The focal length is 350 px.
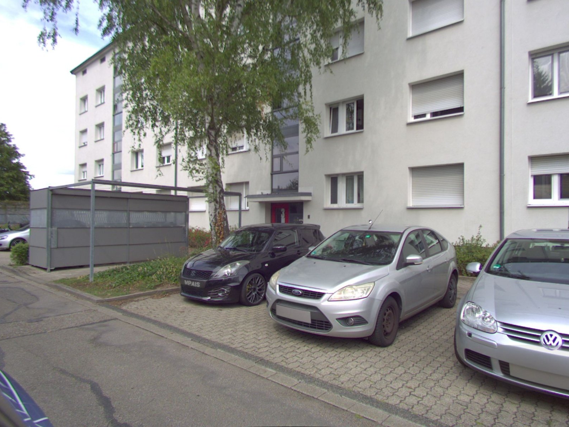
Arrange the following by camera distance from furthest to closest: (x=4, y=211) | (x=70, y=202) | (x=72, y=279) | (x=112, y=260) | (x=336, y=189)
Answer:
1. (x=4, y=211)
2. (x=336, y=189)
3. (x=112, y=260)
4. (x=70, y=202)
5. (x=72, y=279)

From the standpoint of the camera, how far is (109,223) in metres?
11.2

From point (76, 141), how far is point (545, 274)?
34855mm

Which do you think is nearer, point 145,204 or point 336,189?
point 145,204

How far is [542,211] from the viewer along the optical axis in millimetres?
9238

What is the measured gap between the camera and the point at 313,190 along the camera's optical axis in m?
14.2

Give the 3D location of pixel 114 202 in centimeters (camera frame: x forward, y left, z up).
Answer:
(1138, 538, 34)

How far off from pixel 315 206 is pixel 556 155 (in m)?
7.84

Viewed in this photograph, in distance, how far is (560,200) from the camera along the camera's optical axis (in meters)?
9.23

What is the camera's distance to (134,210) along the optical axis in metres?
11.9

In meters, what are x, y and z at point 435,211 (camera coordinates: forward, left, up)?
(11.07, -4.75, 0.08)

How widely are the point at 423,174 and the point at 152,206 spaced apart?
362 inches

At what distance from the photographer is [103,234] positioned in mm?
11143

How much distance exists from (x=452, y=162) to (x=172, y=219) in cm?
958

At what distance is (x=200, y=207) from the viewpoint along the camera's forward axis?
19.7 meters

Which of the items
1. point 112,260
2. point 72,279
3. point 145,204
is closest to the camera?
point 72,279

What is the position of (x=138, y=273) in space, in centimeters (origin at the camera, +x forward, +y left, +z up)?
(814, 332, -133)

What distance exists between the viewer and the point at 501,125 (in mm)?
9861

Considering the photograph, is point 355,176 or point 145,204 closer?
point 145,204

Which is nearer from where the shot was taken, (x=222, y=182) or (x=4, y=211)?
(x=222, y=182)

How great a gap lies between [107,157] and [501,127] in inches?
1024

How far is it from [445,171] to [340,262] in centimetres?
778

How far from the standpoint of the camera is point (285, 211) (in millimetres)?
15729
